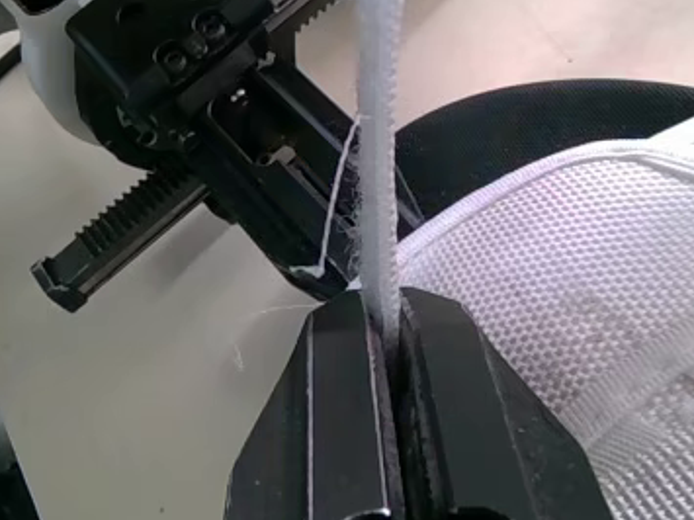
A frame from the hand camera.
Operator: How far is the white fabric strap at (384, 75) from me, looking through this camera?
[A] 8 centimeters [B] 14 centimeters
Robot: A
Operator: I want the one farther from the camera, pixel (145, 118) or pixel (622, 305).
[A] pixel (622, 305) [B] pixel (145, 118)
Robot: B
Operator: At what distance from the camera does pixel (71, 511) appear?
[A] 8 centimeters [B] 13 centimeters [C] 20 centimeters [D] 5 centimeters
Robot: C
Operator: Is it pixel (210, 98) or pixel (331, 350) that's closer to the camera?
[A] pixel (210, 98) [B] pixel (331, 350)
Robot: B
Operator: what is distance between the white fabric strap at (384, 75) and pixel (331, 350)
Robot: 3 centimeters
